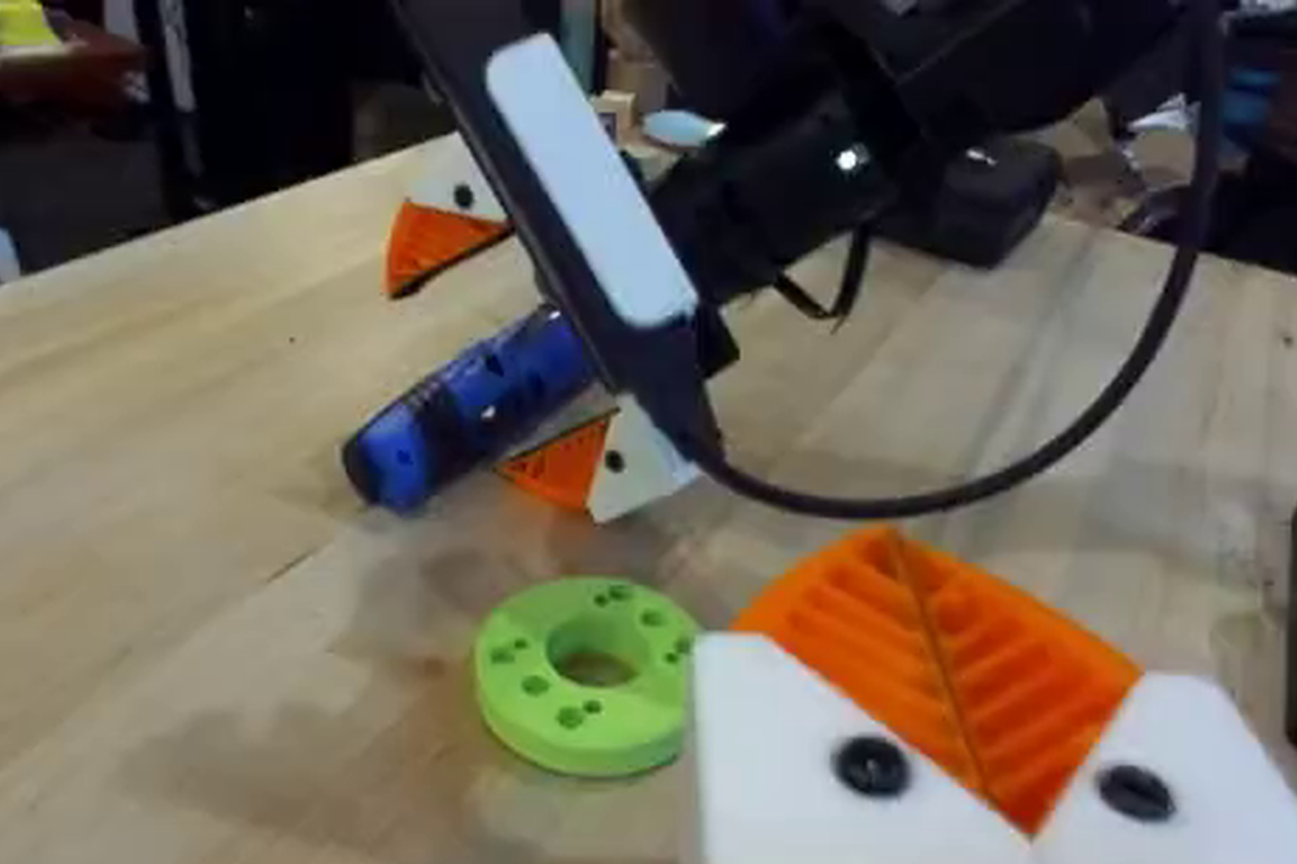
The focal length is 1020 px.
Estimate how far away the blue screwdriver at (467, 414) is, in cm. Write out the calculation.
True size ≈ 4.7 cm
Endpoints: (441, 369), (492, 457)
Size in the image = √((492 − 441)² + (457 − 369)²) = 102 px
Distance = focal length × true size ÷ size in the image = 1020 × 4.7 ÷ 102 = 47.0 cm
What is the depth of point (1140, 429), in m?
0.609
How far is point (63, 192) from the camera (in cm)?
292.1
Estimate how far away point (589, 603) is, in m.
0.398
